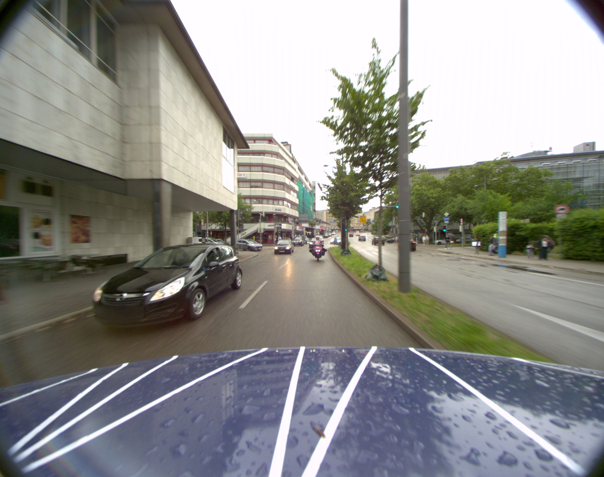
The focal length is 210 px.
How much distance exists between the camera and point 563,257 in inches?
528

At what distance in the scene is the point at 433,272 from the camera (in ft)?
32.4

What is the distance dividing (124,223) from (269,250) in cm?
1526

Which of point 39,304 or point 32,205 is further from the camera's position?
point 32,205

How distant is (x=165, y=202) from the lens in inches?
345

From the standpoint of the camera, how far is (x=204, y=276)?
4705 mm

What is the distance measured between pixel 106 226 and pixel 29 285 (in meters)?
4.23

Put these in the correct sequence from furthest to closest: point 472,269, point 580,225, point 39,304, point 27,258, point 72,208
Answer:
1. point 580,225
2. point 472,269
3. point 72,208
4. point 27,258
5. point 39,304

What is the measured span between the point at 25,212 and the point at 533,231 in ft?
93.2

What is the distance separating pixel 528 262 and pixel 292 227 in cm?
4092

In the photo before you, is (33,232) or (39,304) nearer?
(39,304)

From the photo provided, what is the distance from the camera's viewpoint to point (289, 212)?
49.8m

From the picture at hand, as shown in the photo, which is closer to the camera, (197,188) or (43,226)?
(43,226)

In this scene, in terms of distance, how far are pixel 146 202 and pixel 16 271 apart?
6.97 m

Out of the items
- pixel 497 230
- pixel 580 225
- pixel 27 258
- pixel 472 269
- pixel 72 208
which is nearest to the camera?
pixel 27 258

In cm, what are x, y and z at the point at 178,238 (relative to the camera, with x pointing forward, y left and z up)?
(1655, 973, 18)

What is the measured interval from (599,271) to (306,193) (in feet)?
232

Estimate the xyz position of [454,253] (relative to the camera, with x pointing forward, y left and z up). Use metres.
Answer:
(21.20, -15.11, -1.21)

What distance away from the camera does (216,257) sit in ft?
18.6

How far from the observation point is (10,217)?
273 inches

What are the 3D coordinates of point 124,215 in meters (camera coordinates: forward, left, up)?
(11.45, 9.67, 1.38)

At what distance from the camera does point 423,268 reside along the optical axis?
11000mm

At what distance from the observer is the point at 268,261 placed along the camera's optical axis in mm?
15184
